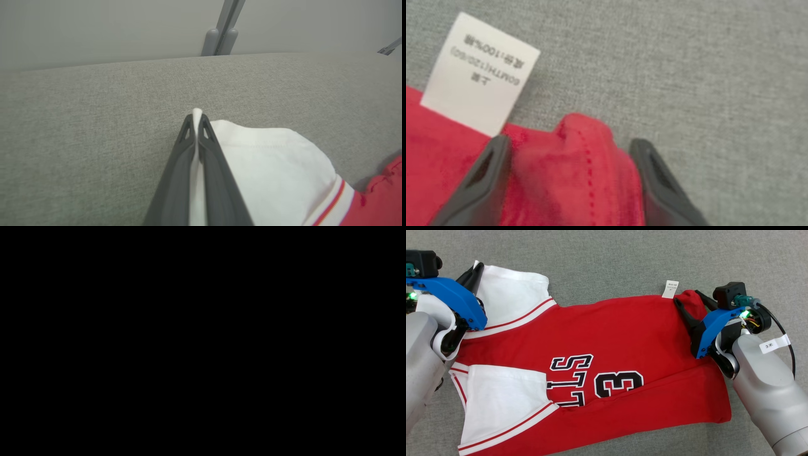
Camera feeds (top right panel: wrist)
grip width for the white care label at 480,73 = 3 centimeters
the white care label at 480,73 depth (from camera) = 10 centimeters
